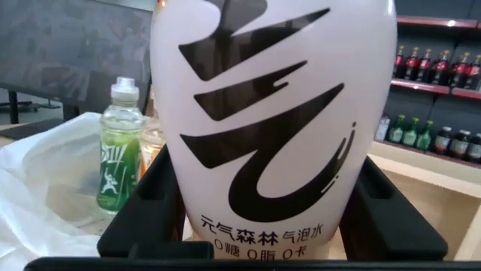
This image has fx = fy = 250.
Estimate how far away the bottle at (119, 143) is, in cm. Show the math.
True size ~ 22.3 cm
Edge pixels: (112, 212), (127, 78)
Apparent size = sqrt((127 - 112)**2 + (212 - 78)**2) = 135 px
Depth = focal length * true size / apparent size = 250 * 22.3 / 135 = 41.3 cm
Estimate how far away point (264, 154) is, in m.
0.063
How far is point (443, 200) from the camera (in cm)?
46.0
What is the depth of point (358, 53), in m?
0.054
